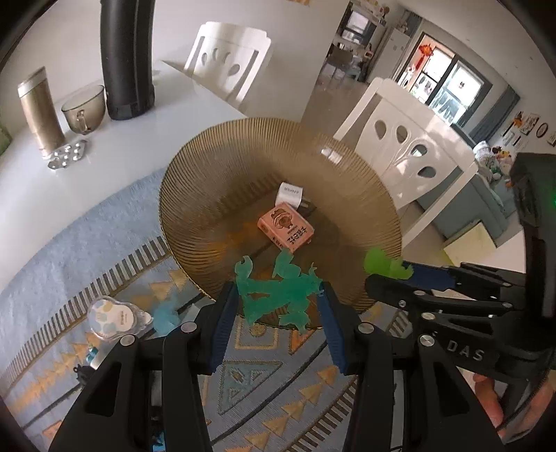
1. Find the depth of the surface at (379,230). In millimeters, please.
It's 246 mm away.
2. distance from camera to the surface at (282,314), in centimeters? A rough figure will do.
The camera is 12 cm from the surface at (282,314).
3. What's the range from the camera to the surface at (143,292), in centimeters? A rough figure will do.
Approximately 19 cm.
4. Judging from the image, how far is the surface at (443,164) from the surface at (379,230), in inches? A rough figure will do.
Just about 15 in.
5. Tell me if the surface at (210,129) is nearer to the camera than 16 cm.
No
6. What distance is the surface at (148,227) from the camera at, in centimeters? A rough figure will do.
The surface at (148,227) sits about 23 cm away.
